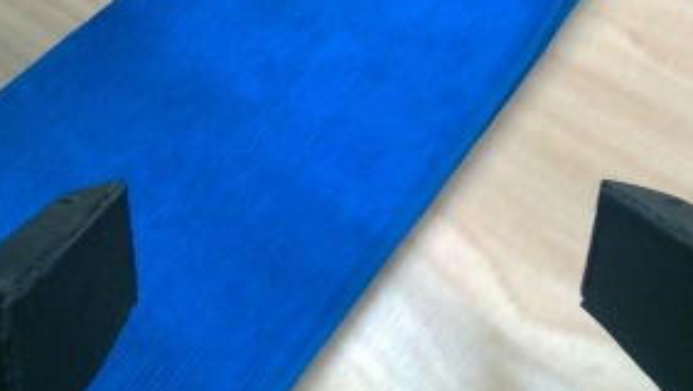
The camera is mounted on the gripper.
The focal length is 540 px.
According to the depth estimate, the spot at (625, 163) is 16.9 cm from the camera.
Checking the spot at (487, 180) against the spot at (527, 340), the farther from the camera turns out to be the spot at (487, 180).
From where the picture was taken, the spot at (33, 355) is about 6.4 cm away.
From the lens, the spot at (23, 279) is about 6.3 cm away.
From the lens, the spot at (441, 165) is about 17.0 cm away.
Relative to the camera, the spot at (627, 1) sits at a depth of 19.9 cm.
